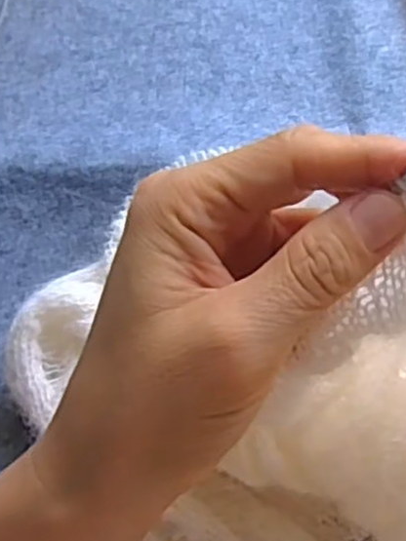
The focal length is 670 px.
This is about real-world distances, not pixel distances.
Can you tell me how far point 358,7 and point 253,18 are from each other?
2.58 inches

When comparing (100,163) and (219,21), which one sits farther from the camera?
(219,21)

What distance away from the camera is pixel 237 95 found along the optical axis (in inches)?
14.70

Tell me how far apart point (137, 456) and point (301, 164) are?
8.1cm

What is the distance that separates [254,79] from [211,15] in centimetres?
5.6

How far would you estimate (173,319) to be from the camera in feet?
0.55

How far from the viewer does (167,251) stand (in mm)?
172

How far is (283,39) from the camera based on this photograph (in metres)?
0.39

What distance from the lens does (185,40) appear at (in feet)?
1.28

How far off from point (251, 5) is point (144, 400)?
1.010ft

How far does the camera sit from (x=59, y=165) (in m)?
0.34

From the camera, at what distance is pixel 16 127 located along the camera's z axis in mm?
356

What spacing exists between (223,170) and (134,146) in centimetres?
18.1

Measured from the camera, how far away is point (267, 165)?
0.17 meters

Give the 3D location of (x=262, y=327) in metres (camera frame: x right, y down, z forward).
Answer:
(0.014, 0.012, 0.160)

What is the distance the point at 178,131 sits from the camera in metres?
0.35

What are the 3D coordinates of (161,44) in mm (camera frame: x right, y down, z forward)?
(-25, -136, 388)

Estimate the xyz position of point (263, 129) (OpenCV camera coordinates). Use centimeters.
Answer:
(3.3, -7.7, 36.0)

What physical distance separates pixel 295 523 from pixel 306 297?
0.444ft

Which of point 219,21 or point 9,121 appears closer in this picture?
point 9,121
